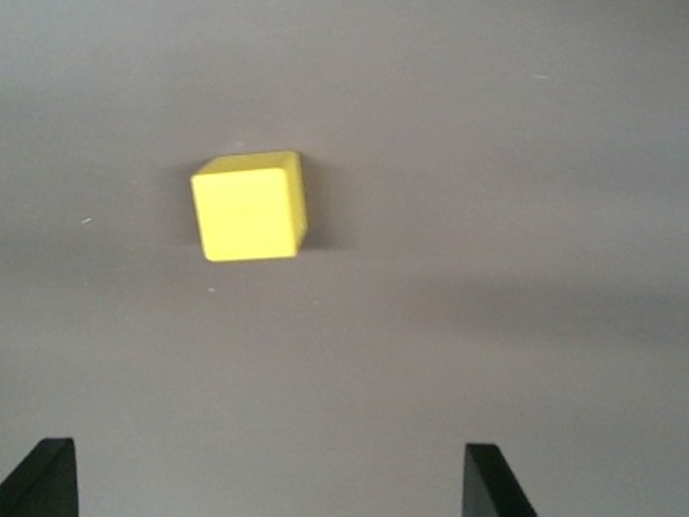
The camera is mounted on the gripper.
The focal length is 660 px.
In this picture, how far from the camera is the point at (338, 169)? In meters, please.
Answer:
0.389
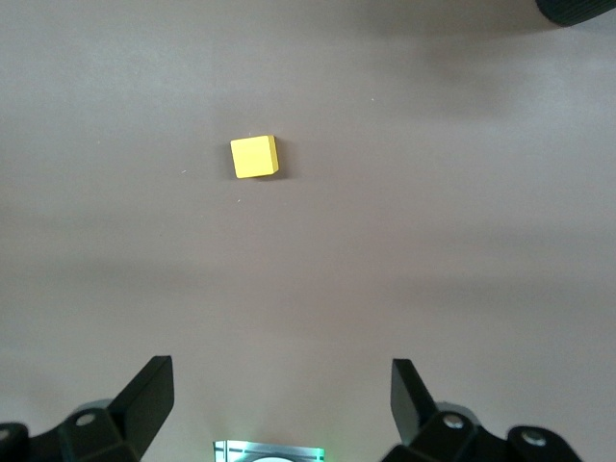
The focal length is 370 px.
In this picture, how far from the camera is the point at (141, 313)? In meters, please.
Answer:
0.606
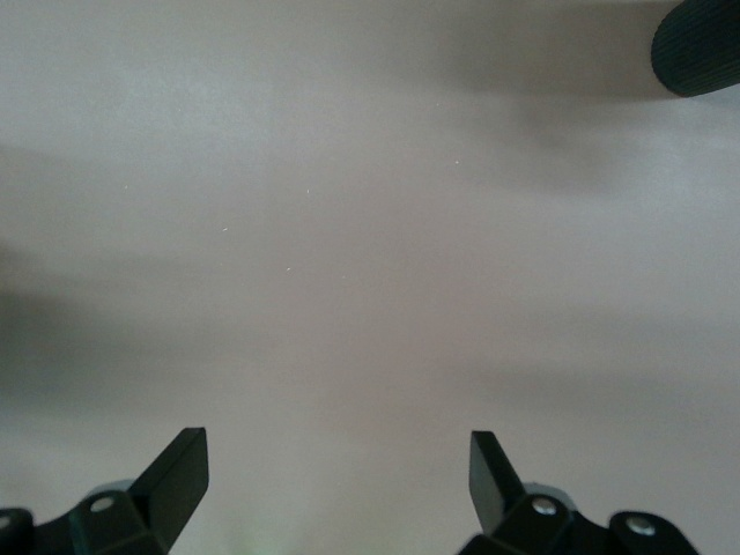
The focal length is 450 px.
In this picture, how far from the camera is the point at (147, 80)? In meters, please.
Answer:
0.511
